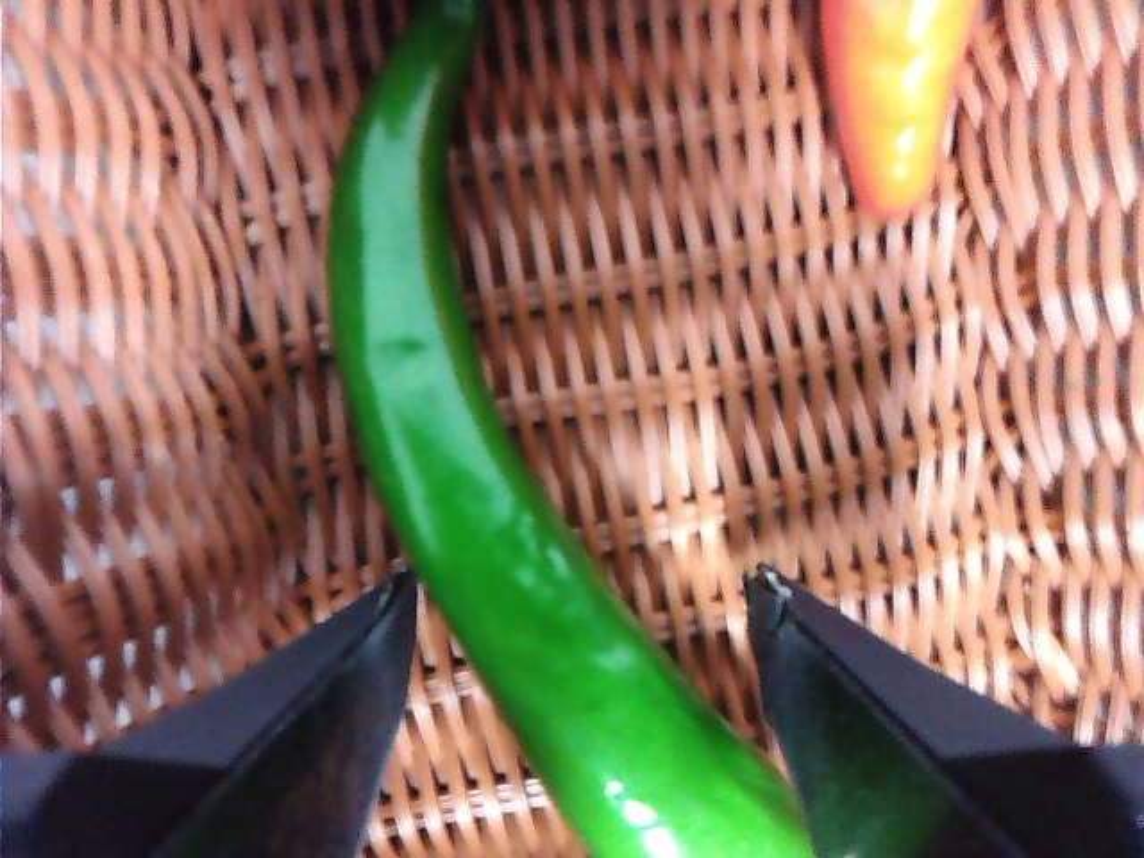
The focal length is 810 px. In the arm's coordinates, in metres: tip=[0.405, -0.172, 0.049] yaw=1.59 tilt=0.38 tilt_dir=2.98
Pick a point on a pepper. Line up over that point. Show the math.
Pepper: at (646, 769)
Where the gripper would land: (592, 625)
Error right in the image ~ 0.007 m
Error up in the image ~ -0.020 m
Image right, in the arm's axes = (cos(yaw), sin(yaw)) = (cos(1.59), sin(1.59)) = (-0.019, 1.000)
Image up, in the arm's axes = (-sin(yaw), cos(yaw)) = (-1.000, -0.019)
Move = error right * image right + error up * image up = 0.007 * (-0.019, 1.000) + (-0.020) * (-1.000, -0.019) = (0.020, 0.007) m
New position = tip + move = (0.405, -0.172) + (0.020, 0.007) = (0.425, -0.165) m
Distance to move = sqrt(0.020**2 + 0.007**2) = 0.021 m
Lined up before moving (within 0.02 m)? 0.021 >= 0.02, so no
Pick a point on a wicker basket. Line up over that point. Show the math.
Wicker basket: at (744, 374)
Where the gripper would land: (592, 625)
Error right in the image ~ 0.030 m
Error up in the image ~ 0.039 m
Image right, in the arm's axes = (cos(yaw), sin(yaw)) = (cos(1.59), sin(1.59)) = (-0.019, 1.000)
Image up, in the arm's axes = (-sin(yaw), cos(yaw)) = (-1.000, -0.019)
Move = error right * image right + error up * image up = 0.030 * (-0.019, 1.000) + 0.039 * (-1.000, -0.019) = (-0.040, 0.029) m
New position = tip + move = (0.405, -0.172) + (-0.040, 0.029) = (0.365, -0.143) m
Distance to move = sqrt((-0.040)**2 + 0.029**2) = 0.049 m
Lined up before moving (within 0.02 m)? 0.049 >= 0.02, so no
